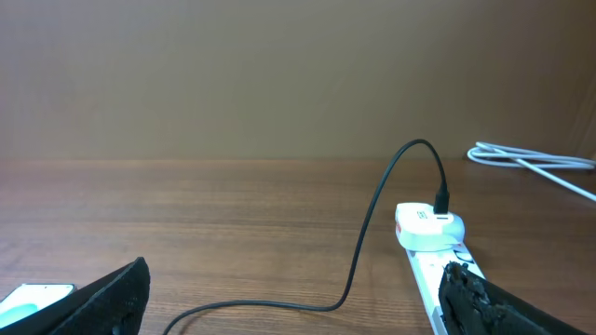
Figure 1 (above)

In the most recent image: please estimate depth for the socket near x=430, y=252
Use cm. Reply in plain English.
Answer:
The depth of the socket near x=430, y=252 is 32.7 cm.
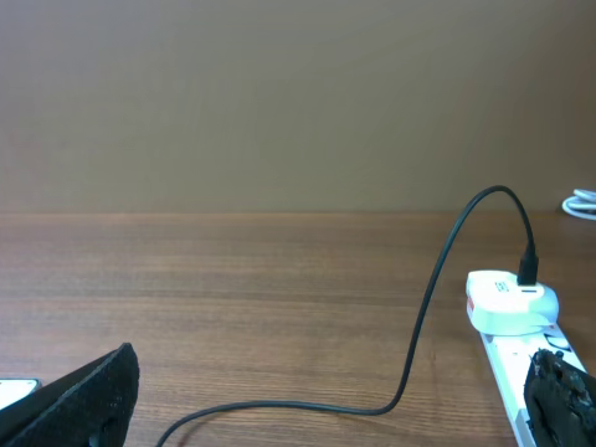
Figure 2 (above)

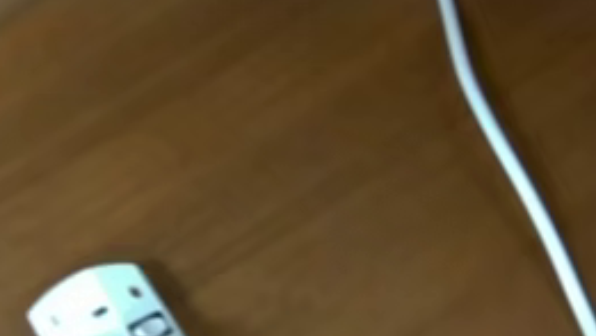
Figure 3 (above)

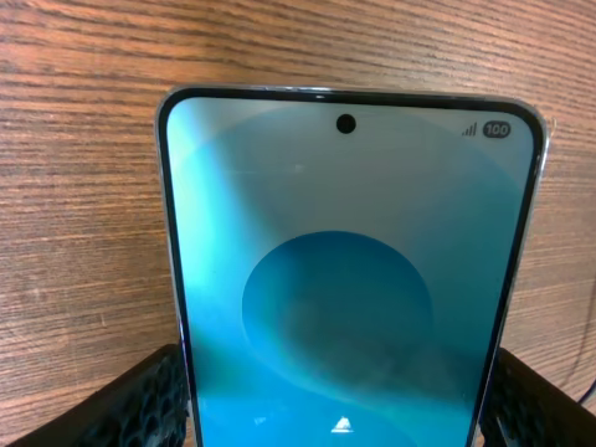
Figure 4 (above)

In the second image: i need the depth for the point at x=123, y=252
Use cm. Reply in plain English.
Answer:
The camera sees the point at x=123, y=252 at a depth of 55.8 cm.
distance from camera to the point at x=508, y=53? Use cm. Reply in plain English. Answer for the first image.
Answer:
The estimated depth of the point at x=508, y=53 from the camera is 52.3 cm.
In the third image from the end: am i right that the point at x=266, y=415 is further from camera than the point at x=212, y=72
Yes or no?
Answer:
No
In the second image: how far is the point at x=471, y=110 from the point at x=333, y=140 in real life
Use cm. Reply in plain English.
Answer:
The vector from the point at x=333, y=140 to the point at x=471, y=110 has a length of 19.7 cm.
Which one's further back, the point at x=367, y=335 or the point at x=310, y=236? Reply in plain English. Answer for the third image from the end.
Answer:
Depth comparison of the point at x=367, y=335 and the point at x=310, y=236: the farther is the point at x=310, y=236.
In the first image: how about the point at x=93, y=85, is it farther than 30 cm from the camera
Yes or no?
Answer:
Yes
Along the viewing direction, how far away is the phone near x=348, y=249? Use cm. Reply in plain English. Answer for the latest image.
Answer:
The distance between the lens and the phone near x=348, y=249 is 7.7 cm.
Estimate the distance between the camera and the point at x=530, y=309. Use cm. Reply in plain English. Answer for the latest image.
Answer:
The point at x=530, y=309 has a depth from the camera of 21.9 cm.
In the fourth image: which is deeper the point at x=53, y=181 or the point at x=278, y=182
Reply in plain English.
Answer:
Comparing how far the point at x=53, y=181 and the point at x=278, y=182 are from the camera, the farther is the point at x=53, y=181.
